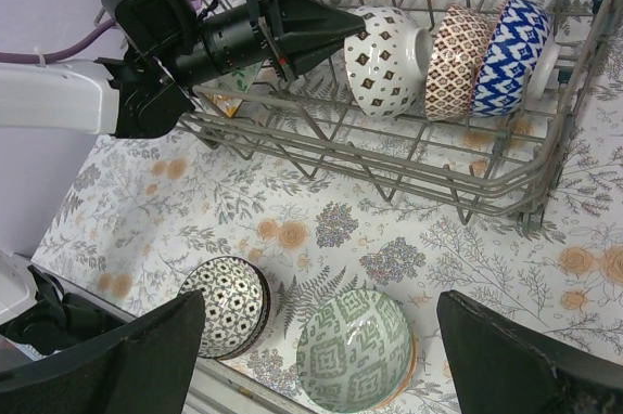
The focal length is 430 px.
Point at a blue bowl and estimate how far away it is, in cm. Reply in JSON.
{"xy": [515, 44], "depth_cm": 35.7}
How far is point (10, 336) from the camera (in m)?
0.505
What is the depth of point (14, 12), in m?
0.693
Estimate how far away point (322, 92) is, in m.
0.610
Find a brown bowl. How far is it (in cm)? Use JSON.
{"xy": [457, 61], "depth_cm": 39.1}
